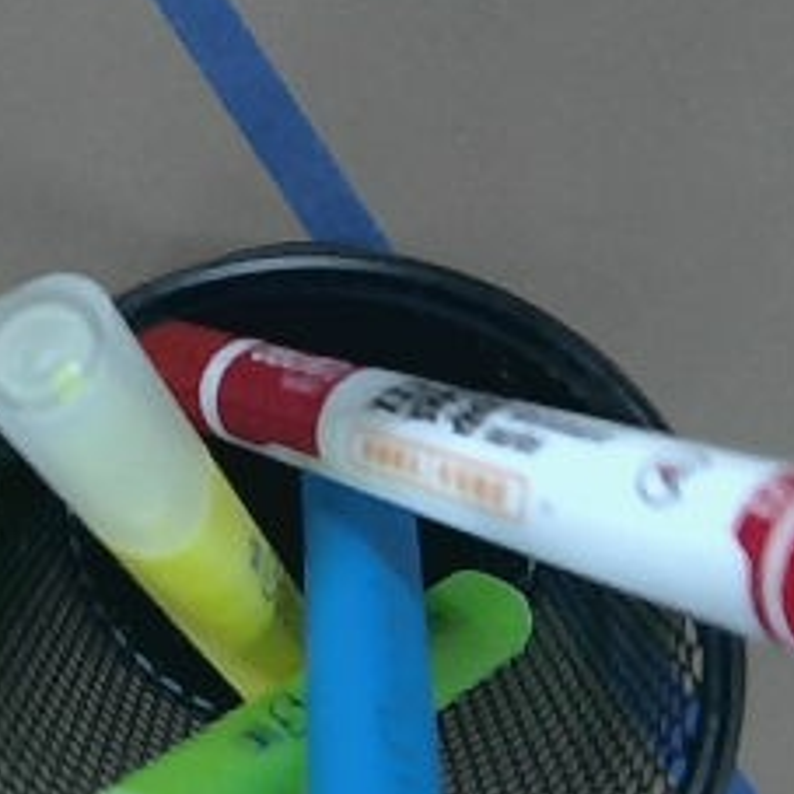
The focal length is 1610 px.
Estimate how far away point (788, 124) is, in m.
0.255
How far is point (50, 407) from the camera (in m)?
0.148
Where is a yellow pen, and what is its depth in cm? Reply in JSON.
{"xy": [57, 369], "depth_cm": 14.8}
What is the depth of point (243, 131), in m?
0.257
